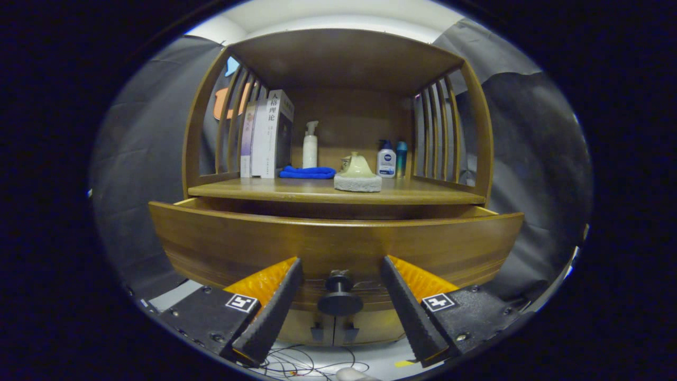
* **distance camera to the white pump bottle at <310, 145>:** 49cm
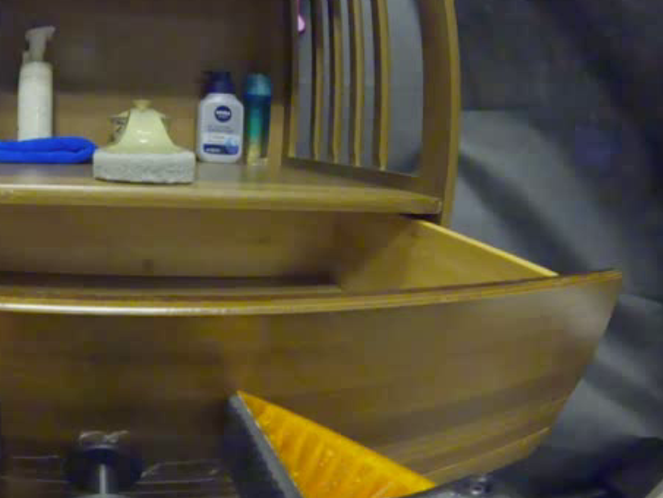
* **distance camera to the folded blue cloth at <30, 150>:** 40cm
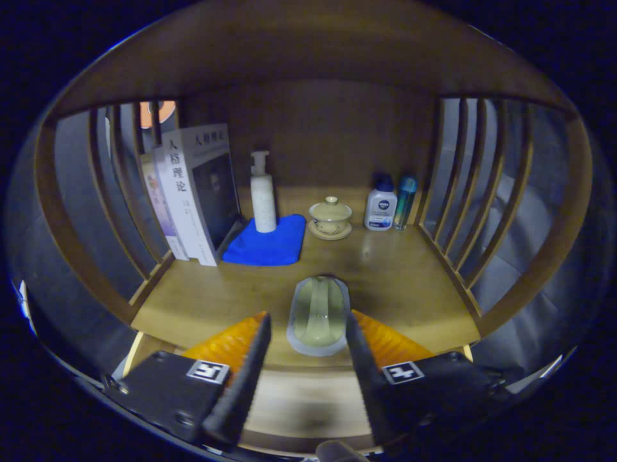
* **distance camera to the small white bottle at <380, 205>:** 40cm
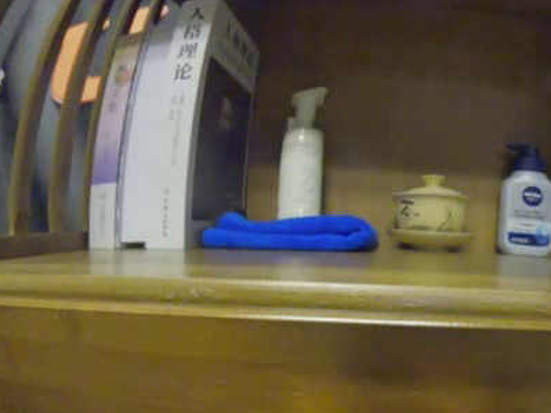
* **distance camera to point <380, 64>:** 50cm
